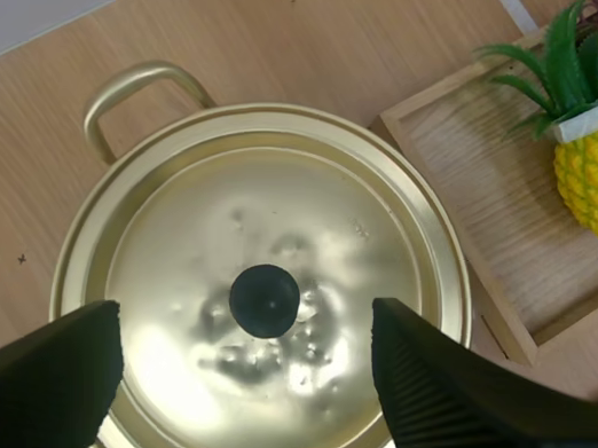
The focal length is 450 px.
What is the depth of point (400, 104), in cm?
25.4
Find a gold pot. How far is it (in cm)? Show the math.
Pixel: (237, 188)
Opposite edges: (61, 255), (469, 332)
Size in the image = √((469 − 61)² + (332 − 255)²) = 415 px
Actual size ≈ 17.1 cm
Depth = focal length × actual size ÷ size in the image = 450 × 17.1 ÷ 415 = 18.5 cm
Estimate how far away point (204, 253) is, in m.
0.185
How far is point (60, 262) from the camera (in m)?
0.176
